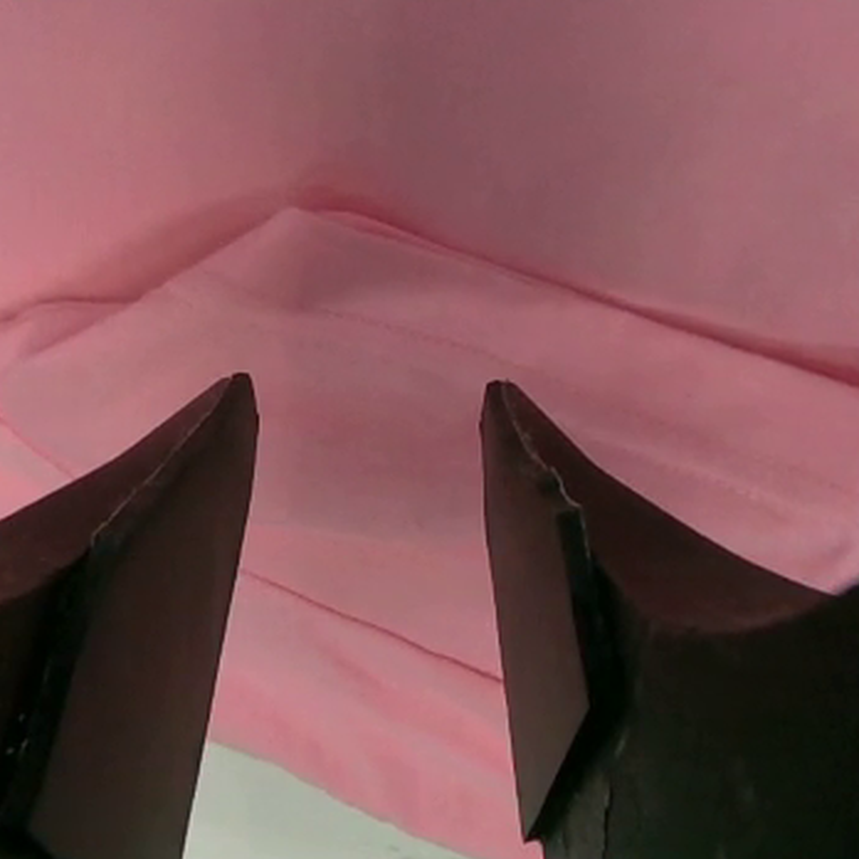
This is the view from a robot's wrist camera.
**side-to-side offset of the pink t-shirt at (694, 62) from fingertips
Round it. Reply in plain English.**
Close to 5 cm right.

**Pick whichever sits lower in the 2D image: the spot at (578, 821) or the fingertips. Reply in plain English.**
In the 2D image, the spot at (578, 821) appears lower than the fingertips.

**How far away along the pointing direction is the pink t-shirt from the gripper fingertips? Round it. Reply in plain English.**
The pink t-shirt is 4 cm ahead.

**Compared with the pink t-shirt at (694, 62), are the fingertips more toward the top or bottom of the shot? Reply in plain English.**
The fingertips are closer to the bottom edge than the pink t-shirt at (694, 62).

